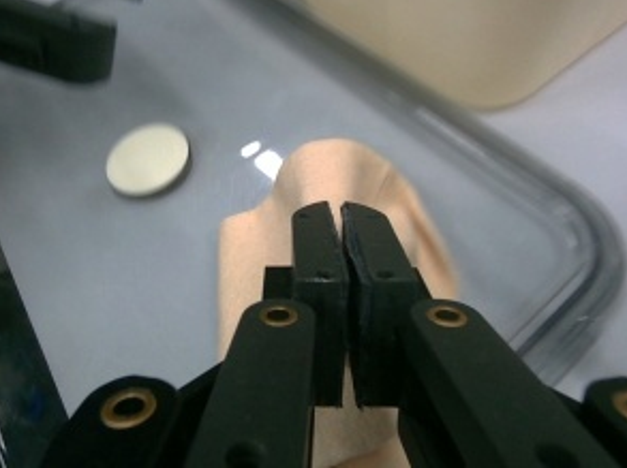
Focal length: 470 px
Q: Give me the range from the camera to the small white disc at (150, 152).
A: 0.190 m.
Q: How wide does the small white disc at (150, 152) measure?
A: 0.036 m.
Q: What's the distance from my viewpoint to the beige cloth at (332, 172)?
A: 0.119 m.
